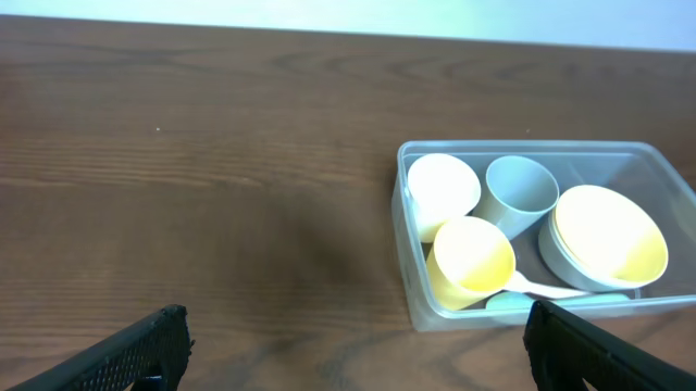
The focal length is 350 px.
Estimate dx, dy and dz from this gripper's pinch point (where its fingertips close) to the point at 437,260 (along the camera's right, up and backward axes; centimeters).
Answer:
(7.8, -2.3, -21.7)

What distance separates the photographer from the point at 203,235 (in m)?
0.399

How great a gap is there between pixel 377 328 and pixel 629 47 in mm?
781

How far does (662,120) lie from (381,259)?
58.1 cm

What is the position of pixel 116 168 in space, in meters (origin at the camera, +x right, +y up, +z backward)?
(-0.291, 0.034, -0.436)

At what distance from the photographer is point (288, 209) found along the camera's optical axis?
0.428m

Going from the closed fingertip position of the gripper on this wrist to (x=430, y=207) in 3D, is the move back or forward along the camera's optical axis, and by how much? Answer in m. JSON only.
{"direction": "forward", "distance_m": 0.254}

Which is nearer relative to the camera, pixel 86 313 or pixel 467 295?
pixel 467 295

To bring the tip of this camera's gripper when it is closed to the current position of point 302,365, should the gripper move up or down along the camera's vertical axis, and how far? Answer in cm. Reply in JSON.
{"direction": "down", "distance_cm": 12.8}

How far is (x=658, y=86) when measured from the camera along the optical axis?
0.660 m

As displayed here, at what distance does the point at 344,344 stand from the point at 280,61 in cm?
45.2

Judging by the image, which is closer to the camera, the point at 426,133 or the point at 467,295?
the point at 467,295

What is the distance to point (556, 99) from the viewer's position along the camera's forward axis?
0.604 meters

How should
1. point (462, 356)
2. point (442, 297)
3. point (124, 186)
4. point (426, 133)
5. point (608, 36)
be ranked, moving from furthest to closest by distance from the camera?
1. point (608, 36)
2. point (426, 133)
3. point (124, 186)
4. point (462, 356)
5. point (442, 297)

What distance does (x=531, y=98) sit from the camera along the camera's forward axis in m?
0.599

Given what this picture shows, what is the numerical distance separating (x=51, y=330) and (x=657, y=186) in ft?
2.114

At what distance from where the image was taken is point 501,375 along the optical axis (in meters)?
0.347

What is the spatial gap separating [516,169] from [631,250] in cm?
15.8

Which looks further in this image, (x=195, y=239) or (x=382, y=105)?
(x=382, y=105)

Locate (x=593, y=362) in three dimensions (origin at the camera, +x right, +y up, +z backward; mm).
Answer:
(46, -32, -66)

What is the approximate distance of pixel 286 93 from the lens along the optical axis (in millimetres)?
542

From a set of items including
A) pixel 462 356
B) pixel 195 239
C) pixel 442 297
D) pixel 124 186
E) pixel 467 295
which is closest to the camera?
pixel 467 295

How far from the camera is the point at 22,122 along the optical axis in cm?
46.1

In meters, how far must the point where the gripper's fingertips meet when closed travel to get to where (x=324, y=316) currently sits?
0.283

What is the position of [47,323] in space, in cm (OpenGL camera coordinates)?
(-28.7, -12.0, -33.1)

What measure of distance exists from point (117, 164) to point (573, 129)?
66.7 cm

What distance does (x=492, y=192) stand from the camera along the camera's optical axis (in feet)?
1.173
